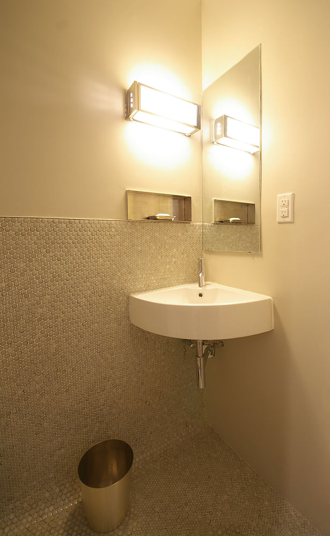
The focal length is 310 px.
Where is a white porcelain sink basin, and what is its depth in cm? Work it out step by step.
Location: (202, 312)
Edges: (129, 310), (272, 314)
Span in pixels = √((272 - 129)² + (314 - 310)²) = 143 px
True span ≈ 48.8 cm
Distance = focal length × true span / span in pixels = 310 × 48.8 / 143 = 105.8 cm
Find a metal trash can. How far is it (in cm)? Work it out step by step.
Location: (105, 484)
Edges: (102, 531), (110, 439)
Span in pixels = √((110 - 102)² + (531 - 439)²) = 92 px
True span ≈ 32.3 cm
Distance = focal length × true span / span in pixels = 310 × 32.3 / 92 = 108.8 cm
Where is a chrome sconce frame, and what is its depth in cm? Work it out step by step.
Location: (161, 110)
Edges: (125, 97), (200, 123)
Span in pixels = √((200 - 125)² + (123 - 97)²) = 79 px
True span ≈ 31.1 cm
Distance = focal length × true span / span in pixels = 310 × 31.1 / 79 = 122.0 cm
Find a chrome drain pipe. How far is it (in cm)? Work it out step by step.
Location: (203, 361)
Edges: (200, 389), (203, 341)
Span in pixels = √((203 - 200)² + (389 - 341)²) = 48 px
True span ≈ 19.7 cm
Distance = focal length × true span / span in pixels = 310 × 19.7 / 48 = 127.2 cm
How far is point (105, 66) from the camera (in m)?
1.175
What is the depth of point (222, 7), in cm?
127.6
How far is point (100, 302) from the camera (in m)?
1.200
